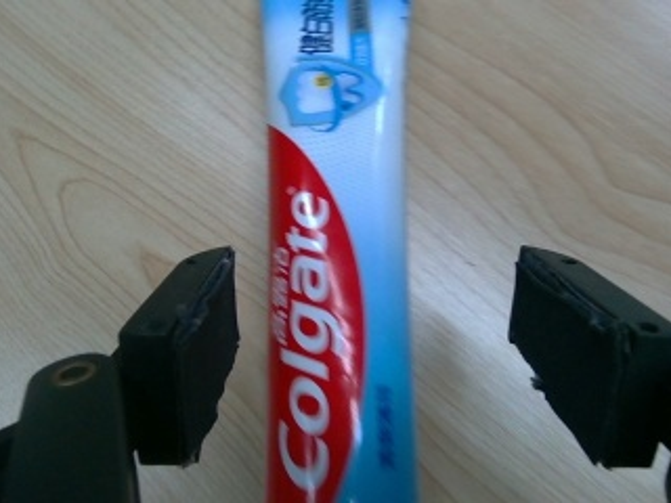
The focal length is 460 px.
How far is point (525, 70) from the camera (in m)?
0.168
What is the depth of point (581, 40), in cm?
17.0
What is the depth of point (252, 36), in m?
0.178
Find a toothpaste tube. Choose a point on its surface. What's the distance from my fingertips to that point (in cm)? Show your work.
Where the fingertips would meet: at (370, 277), depth ≈ 11.2 cm
Toothpaste tube: at (340, 434), depth ≈ 11.8 cm
Ahead = object depth - fingertip depth = 11.8 - 11.2 = 0.6 cm
Right of the fingertips ≈ -0.7 cm
Down from the fingertips ≈ 4.1 cm
Straight-line distance = √(ahead² + right² + down²) = √(0.6² + (-0.7)² + 4.1²) = 4.2 cm
